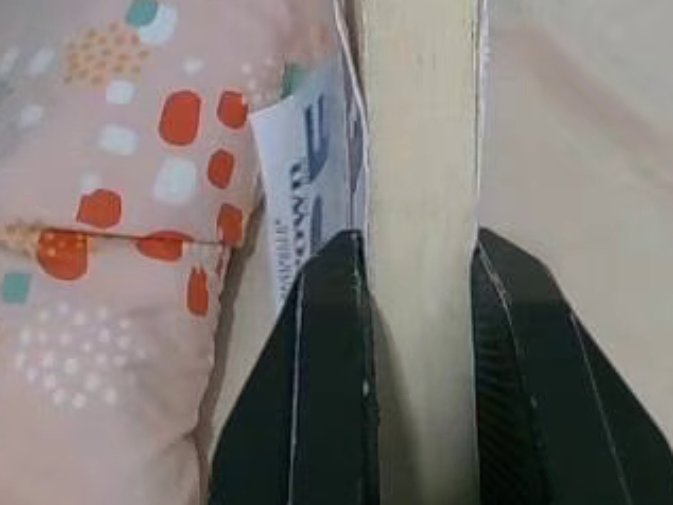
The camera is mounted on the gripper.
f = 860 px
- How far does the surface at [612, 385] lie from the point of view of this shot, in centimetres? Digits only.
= 8
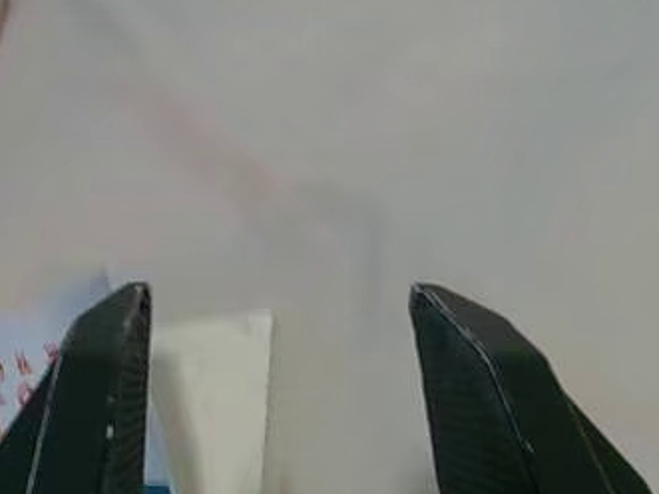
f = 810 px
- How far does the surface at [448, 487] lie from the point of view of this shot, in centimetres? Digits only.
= 10
